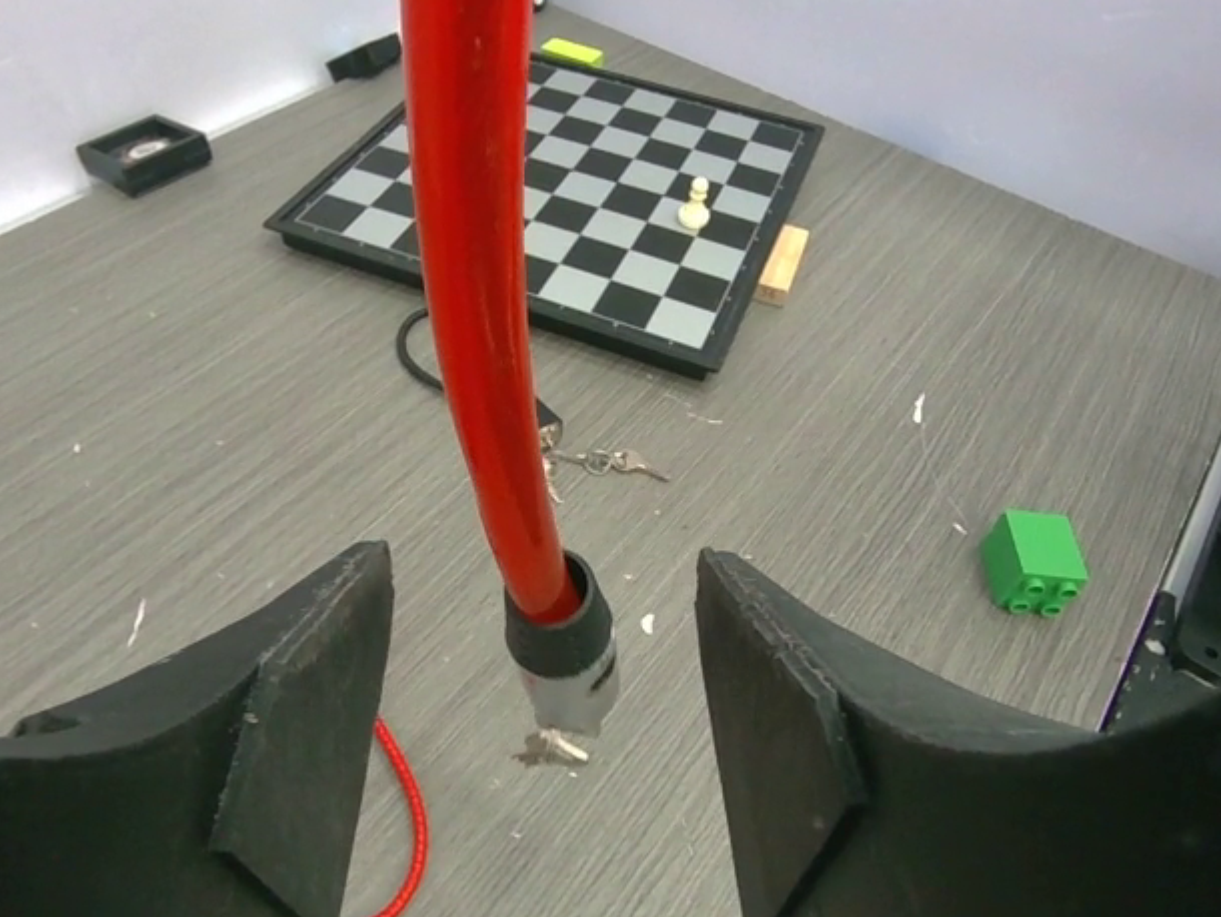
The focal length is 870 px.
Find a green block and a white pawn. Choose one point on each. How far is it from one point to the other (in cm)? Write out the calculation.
Green block: pixel (1031, 553), depth ≈ 41.8 cm
White pawn: pixel (695, 215), depth ≈ 59.8 cm
Gap in the image plane ≈ 25.3 cm
Depth gap = 59.8 - 41.8 = 18.0 cm
Straight-line distance = √(gap in the image plane² + depth gap²) = √(25.3² + 18.0²) = 31.0 cm
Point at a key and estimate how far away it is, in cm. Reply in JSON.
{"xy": [623, 459], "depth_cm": 48.3}
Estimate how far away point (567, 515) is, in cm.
45.8
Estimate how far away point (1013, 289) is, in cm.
60.8
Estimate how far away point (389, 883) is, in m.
0.337
